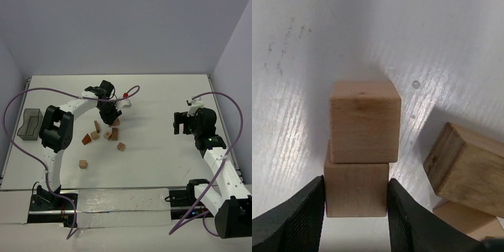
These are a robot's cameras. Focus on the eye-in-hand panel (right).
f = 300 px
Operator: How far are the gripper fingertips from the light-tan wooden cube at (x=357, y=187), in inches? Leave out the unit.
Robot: 0.3
